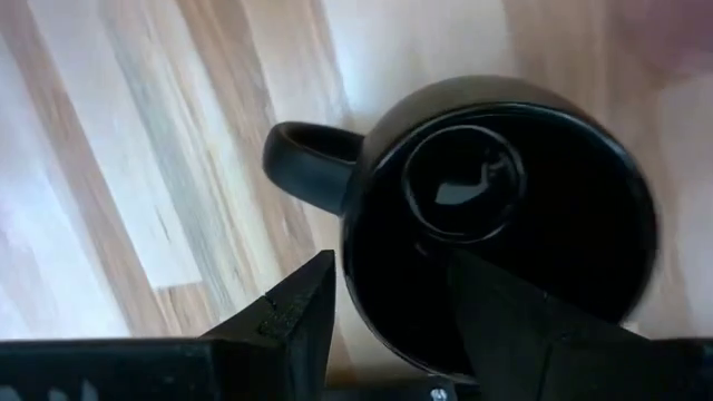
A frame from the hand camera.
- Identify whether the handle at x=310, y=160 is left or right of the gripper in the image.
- left
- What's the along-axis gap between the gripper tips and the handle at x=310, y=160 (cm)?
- 3.1 cm
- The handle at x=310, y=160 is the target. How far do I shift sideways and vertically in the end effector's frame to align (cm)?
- 2.8 cm left, 2.5 cm up
